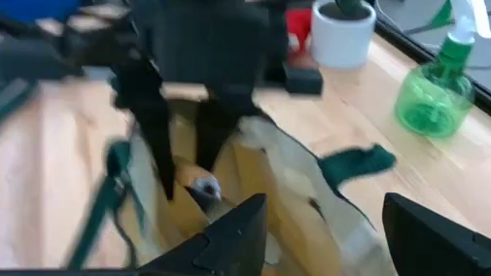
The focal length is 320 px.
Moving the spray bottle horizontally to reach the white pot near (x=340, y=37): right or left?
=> Left
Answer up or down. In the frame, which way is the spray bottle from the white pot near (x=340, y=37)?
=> Down
